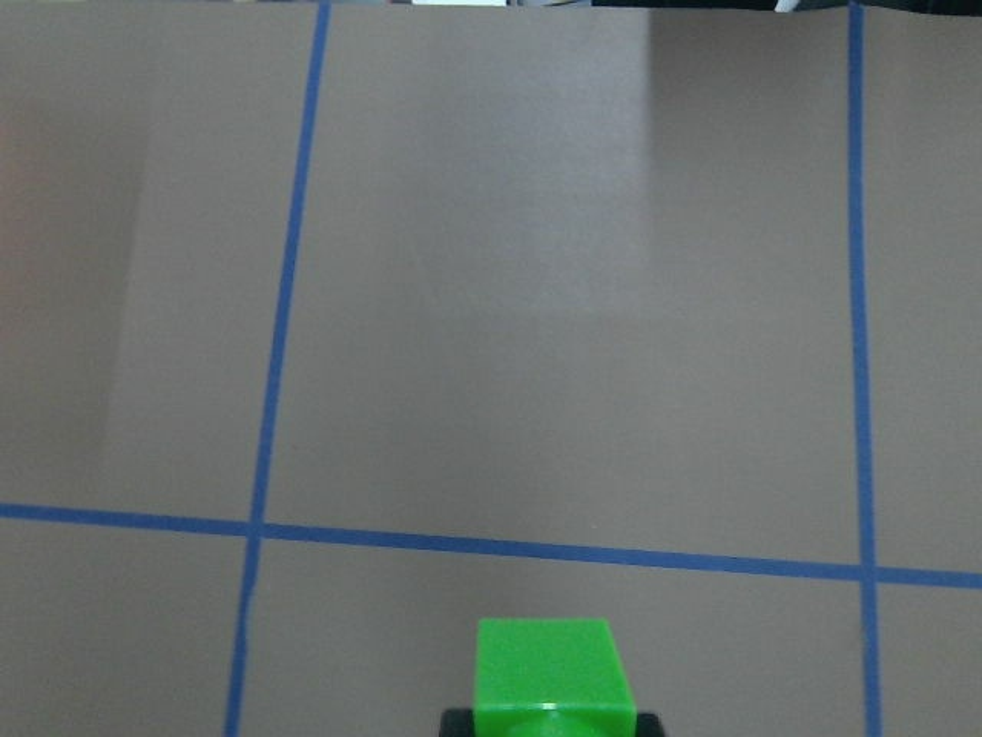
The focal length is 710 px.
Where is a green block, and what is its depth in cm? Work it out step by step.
Position in the image: (550, 674)
Opposite edges: (476, 677), (625, 677)
Apparent span = 625 - 476 = 149 px
Actual span ≈ 3.2 cm
Depth = focal length * actual span / apparent span = 710 * 3.2 / 149 = 15.2 cm
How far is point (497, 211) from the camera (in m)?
0.513
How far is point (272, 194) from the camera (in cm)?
52.6
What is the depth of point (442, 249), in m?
0.510
